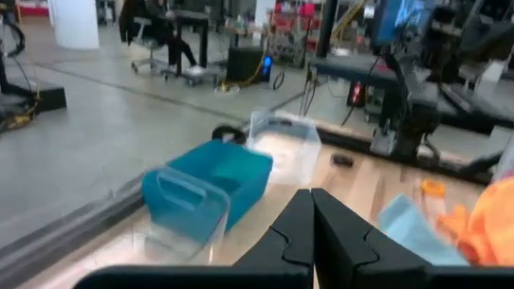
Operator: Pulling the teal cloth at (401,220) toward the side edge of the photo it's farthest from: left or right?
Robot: Left.
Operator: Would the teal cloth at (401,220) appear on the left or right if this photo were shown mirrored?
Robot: Left.
